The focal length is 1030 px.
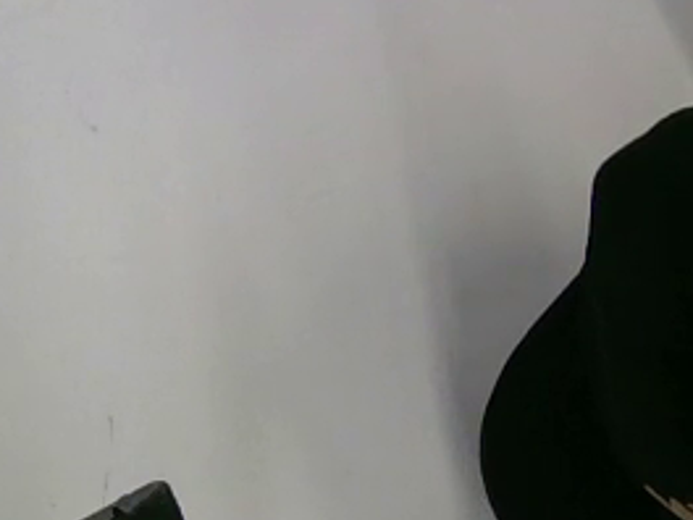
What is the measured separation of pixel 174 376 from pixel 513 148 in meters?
0.236

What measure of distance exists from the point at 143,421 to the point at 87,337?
46 millimetres

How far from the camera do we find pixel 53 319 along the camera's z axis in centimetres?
47.1

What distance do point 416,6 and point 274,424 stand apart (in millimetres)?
278

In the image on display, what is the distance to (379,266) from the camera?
0.525 metres

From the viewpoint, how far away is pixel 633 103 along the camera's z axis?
62.7cm

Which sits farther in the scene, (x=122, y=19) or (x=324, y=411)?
(x=122, y=19)

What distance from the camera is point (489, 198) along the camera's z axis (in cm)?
56.3

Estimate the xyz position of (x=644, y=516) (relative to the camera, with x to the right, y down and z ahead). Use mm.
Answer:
(126, 109, 419)

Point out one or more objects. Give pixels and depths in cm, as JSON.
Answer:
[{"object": "black hat", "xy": [631, 371], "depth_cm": 35.9}]

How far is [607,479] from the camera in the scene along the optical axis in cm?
42.3

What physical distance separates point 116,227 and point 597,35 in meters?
0.327

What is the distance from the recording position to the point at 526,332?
1.727ft

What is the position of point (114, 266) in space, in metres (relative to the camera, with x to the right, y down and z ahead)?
(-0.105, 0.004, 0.490)

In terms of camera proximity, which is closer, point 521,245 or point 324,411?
point 324,411

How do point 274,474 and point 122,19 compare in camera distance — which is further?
point 122,19

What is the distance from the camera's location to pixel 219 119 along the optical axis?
0.546 m

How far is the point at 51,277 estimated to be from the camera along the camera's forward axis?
481 mm
